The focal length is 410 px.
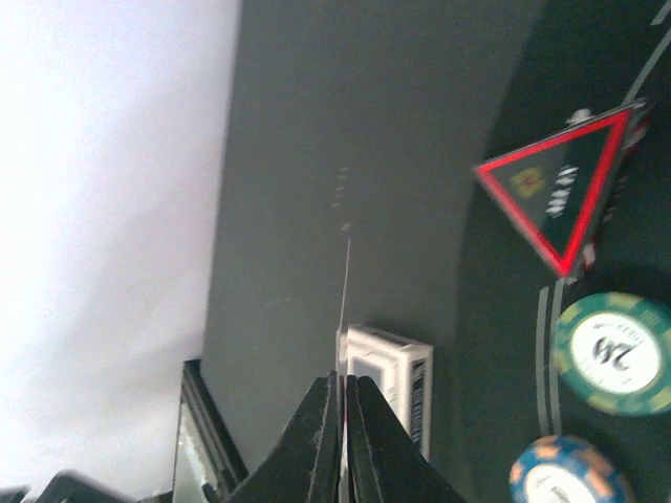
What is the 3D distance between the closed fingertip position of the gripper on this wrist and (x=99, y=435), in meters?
0.050

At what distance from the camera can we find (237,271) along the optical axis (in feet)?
1.538

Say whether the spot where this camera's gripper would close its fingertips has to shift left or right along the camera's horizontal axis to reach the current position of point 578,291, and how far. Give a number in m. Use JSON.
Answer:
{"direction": "right", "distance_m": 0.093}

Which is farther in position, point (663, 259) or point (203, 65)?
point (203, 65)

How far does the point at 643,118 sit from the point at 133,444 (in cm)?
18.0

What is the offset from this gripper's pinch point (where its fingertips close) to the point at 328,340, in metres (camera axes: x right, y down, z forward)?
(-0.005, 0.033, 0.217)

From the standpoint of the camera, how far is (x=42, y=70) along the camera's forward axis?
17.51 inches

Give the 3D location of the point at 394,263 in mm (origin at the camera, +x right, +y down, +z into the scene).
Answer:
(38, 6, 249)

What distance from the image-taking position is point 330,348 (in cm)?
30.9

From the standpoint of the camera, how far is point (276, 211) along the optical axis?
0.383 m

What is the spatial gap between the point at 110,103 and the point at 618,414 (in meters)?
0.556

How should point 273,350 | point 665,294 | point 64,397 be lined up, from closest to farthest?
point 665,294, point 273,350, point 64,397

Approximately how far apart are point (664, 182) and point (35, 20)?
0.560m

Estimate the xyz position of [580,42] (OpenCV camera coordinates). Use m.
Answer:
(0.097, -0.082, 0.157)

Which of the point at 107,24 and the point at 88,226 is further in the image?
the point at 88,226

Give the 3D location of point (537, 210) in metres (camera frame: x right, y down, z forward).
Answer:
(0.081, -0.017, 0.161)

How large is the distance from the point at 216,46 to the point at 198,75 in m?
0.044

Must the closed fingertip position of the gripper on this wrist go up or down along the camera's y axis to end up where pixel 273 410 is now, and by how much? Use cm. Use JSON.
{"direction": "down", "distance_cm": 11.9}

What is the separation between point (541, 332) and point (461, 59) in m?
0.137

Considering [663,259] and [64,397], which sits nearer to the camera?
[663,259]

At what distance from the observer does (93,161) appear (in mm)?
501

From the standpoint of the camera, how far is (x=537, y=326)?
0.566ft

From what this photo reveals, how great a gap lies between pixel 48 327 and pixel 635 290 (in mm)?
637

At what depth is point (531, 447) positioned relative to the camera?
16.0 cm

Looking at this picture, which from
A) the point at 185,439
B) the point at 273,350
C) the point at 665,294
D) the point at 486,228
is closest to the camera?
the point at 665,294

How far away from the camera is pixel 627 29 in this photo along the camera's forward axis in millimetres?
144

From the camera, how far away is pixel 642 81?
14.0 centimetres
